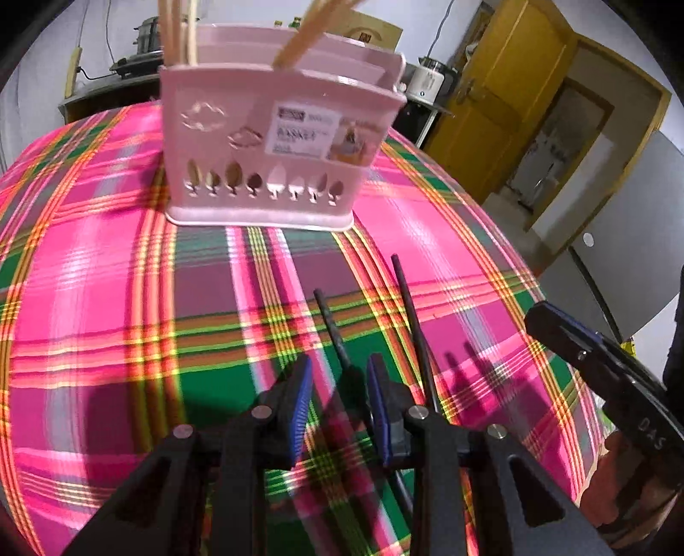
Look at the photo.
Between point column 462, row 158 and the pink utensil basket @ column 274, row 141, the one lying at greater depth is point column 462, row 158.
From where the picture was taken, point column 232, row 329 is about 12.7 cm away.
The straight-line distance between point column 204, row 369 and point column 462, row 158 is 174.2 cm.
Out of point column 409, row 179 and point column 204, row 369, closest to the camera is point column 204, row 369.
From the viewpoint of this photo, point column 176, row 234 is 14.8 cm away.
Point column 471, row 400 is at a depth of 14.3 cm.
